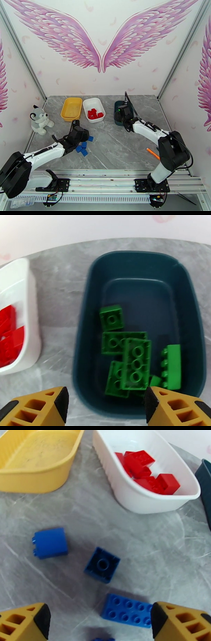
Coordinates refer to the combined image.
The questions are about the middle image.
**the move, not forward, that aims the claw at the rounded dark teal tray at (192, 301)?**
right: 12.6 cm and up: 2.5 cm

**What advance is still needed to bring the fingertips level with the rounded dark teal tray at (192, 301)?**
about 11.9 cm

